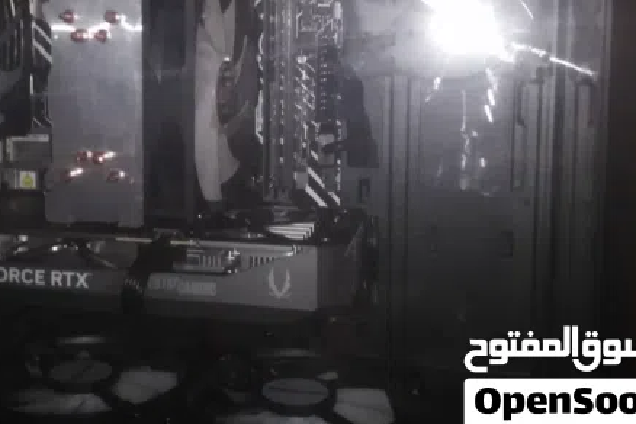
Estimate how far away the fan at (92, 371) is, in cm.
52.7
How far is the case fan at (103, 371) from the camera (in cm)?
52.7
